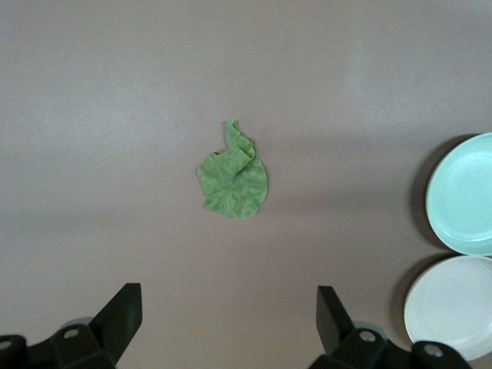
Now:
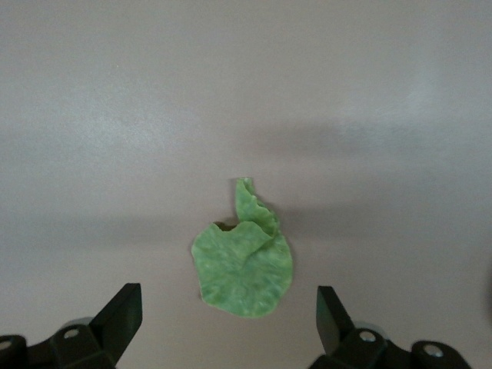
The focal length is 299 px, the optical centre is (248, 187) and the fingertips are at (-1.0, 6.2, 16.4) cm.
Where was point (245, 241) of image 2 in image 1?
[233, 162]
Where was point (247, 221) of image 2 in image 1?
[235, 147]
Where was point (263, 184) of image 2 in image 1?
[245, 124]
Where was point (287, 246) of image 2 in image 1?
[262, 167]
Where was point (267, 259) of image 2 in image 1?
[249, 176]
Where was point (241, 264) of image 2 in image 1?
[231, 179]
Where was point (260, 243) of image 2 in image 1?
[244, 163]
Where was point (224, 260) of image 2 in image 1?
[220, 178]
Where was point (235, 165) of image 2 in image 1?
[225, 112]
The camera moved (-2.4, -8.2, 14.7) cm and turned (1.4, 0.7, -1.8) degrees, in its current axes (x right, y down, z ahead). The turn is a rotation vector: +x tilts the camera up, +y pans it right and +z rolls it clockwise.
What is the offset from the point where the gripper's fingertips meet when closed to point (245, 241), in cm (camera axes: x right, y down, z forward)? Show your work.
In image 1: (233, 162)
Lens distortion: small
With the camera's turn undone = (233, 162) rotated by (-1.4, -0.7, 1.8) degrees = (230, 169)
Shift in y = 169 - 241 = -72 px
Pixels from centre = 169 - 187 = -18 px
Depth = (focal length × move down - pixels from centre × move ahead) / shift = (299 × (-8.2) - (-18) × 14.7) / (-72) = (-2451.8 - (-264.6)) / (-72) = -2187.2 / (-72) = 30.4 cm
Right of the camera = (x - centre x) × depth / focal length = (245 - 248) × 30.4 / 299 = -0.3 cm
Down from the camera = (y - centre y) × depth / focal length = (241 - 187) × 30.4 / 299 = 5.5 cm
Offset = (right, down, depth) - fingertips = (-0.3, 5.5, 30.4) - (-1.0, 6.2, 16.4) = (0.7, -0.7, 14.0) cm
Would the fingertips close on that exact spot? no
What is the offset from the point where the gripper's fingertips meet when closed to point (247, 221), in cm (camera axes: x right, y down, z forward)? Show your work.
In image 1: (235, 147)
Lens distortion: small
With the camera's turn undone = (235, 147) rotated by (-1.4, -0.7, 1.8) degrees = (233, 154)
Shift in y = 154 - 221 = -67 px
Pixels from centre = 154 - 187 = -33 px
Depth = (focal length × move down - pixels from centre × move ahead) / shift = (299 × (-8.2) - (-33) × 14.7) / (-67) = (-2451.8 - (-485.1)) / (-67) = -1966.7 / (-67) = 29.4 cm
Right of the camera = (x - centre x) × depth / focal length = (247 - 248) × 29.4 / 299 = -0.1 cm
Down from the camera = (y - centre y) × depth / focal length = (221 - 187) × 29.4 / 299 = 3.3 cm
Offset = (right, down, depth) - fingertips = (-0.1, 3.3, 29.4) - (-1.0, 6.2, 16.4) = (0.9, -2.9, 13.0) cm
Would the fingertips close on that exact spot? no
